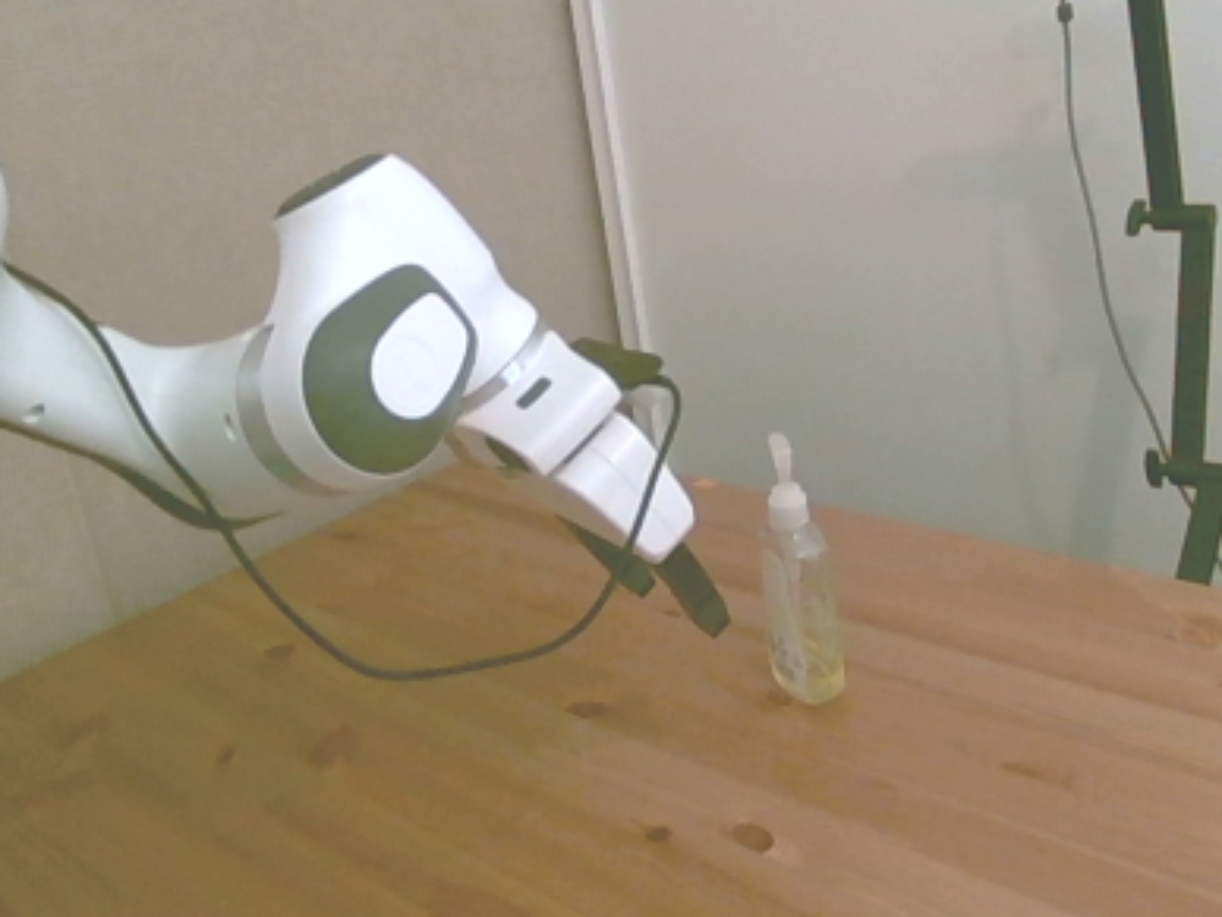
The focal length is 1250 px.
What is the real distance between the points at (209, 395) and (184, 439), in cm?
2.7
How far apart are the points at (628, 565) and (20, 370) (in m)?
0.395
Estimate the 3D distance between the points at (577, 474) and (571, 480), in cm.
0.5
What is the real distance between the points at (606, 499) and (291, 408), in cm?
17.0
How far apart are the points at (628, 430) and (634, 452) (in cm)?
1.2
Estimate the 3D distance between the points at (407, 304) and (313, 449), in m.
0.082
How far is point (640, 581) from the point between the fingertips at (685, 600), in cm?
4.2
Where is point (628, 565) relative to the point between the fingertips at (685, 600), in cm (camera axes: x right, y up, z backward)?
-3.8, 1.7, -2.3
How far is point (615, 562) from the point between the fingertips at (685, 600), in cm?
5.3
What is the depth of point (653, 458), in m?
0.667
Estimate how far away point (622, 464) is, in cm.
65.9
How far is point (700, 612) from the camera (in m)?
0.747
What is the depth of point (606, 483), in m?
0.655
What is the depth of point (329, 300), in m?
0.601
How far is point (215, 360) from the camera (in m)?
0.641
